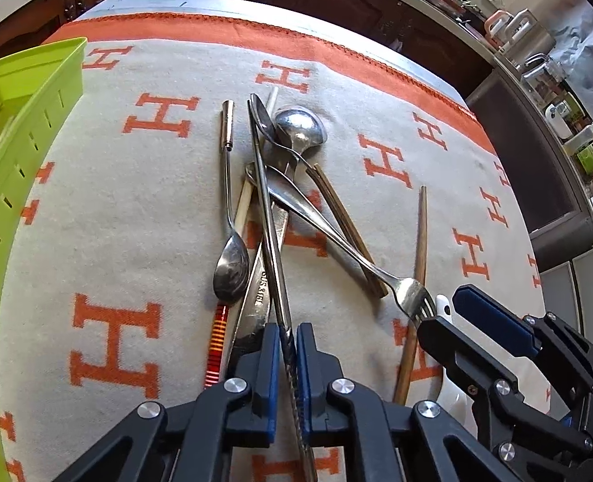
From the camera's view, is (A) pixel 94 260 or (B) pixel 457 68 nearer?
(A) pixel 94 260

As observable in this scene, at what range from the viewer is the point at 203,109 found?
0.17m

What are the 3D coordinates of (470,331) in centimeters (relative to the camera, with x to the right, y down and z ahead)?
(13.6, 6.7, 17.7)

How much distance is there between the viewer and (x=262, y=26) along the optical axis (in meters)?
0.26

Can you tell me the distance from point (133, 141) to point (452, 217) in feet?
0.84

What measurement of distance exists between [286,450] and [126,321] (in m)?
0.10

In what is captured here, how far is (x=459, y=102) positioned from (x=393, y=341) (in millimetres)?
473

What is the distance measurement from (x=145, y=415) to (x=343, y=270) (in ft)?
0.41

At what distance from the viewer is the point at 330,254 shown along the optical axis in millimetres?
158

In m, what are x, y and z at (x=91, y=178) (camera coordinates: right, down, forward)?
(-0.117, -0.039, 0.126)

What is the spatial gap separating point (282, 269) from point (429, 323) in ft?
0.25

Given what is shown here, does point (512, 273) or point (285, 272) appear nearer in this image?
point (285, 272)

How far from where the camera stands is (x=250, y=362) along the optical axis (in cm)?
9.2

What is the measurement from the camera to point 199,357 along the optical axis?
11.2 cm

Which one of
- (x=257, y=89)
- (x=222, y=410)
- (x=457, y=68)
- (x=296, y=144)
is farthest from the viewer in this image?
(x=457, y=68)

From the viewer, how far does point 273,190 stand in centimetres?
14.9

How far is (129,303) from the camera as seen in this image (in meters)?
0.11

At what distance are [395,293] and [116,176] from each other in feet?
0.57

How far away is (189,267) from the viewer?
0.13 m

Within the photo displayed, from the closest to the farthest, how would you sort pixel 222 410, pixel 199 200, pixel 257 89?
pixel 222 410 < pixel 199 200 < pixel 257 89

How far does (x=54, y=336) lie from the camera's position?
0.09 metres

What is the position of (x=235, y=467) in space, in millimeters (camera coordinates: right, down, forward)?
(-27, 104, 94)
